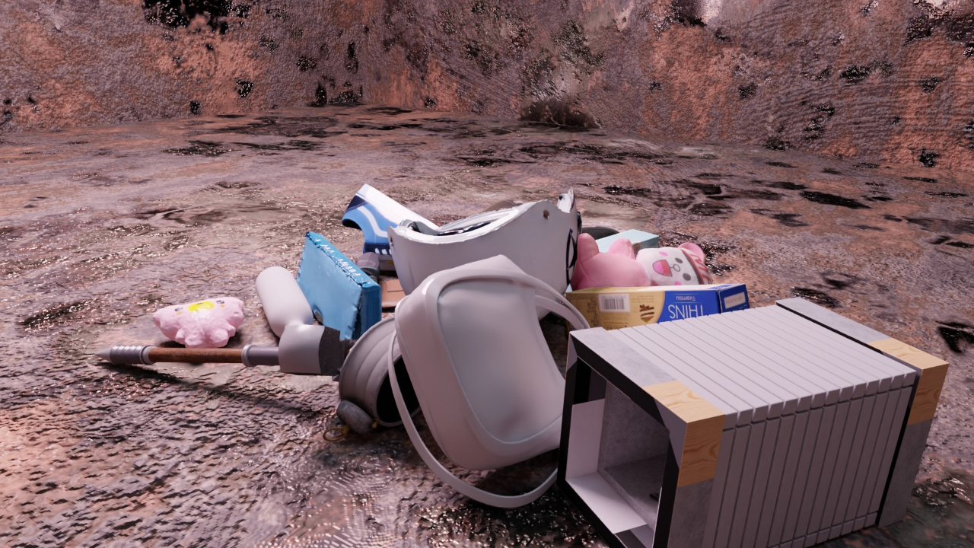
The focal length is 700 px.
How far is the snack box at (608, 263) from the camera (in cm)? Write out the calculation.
Opposite edges: (578, 247), (657, 243)
Real size ~ 11.9 cm
Size in the image = sqrt((657 - 578)**2 + (247 - 243)**2) = 79 px
Depth = focal length * real size / size in the image = 700 * 11.9 / 79 = 105.4 cm
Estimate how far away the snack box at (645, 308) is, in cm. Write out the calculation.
Opposite edges: (578, 310), (749, 303)
Real size ~ 18.7 cm
Size in the image = sqrt((749 - 578)**2 + (310 - 303)**2) = 171 px
Depth = focal length * real size / size in the image = 700 * 18.7 / 171 = 76.5 cm
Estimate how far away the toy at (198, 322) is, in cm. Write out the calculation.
Opposite edges: (156, 325), (244, 314)
Real size ~ 10.3 cm
Size in the image = sqrt((244 - 156)**2 + (325 - 314)**2) = 89 px
Depth = focal length * real size / size in the image = 700 * 10.3 / 89 = 81.0 cm
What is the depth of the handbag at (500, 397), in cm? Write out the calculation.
Opposite edges: (497, 255), (497, 507)
Real size ~ 23.5 cm
Size in the image = 507 - 255 = 252 px
Depth = focal length * real size / size in the image = 700 * 23.5 / 252 = 65.3 cm
